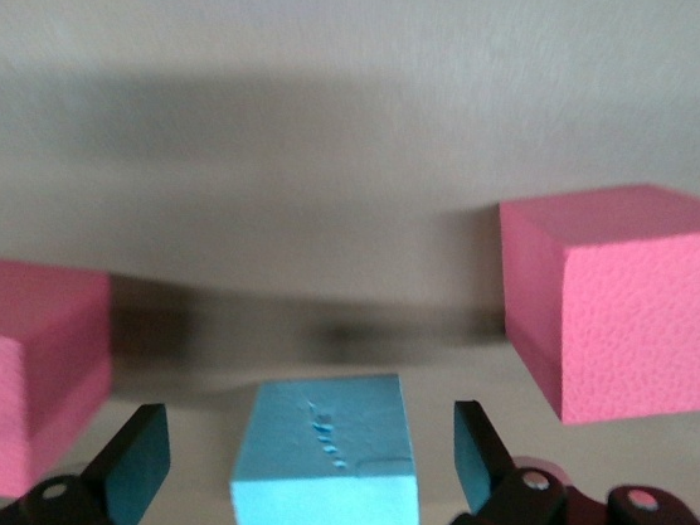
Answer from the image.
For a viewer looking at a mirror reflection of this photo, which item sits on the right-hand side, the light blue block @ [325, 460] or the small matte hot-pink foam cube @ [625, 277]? the light blue block
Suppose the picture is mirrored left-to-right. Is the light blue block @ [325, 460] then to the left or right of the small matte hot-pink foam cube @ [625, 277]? right
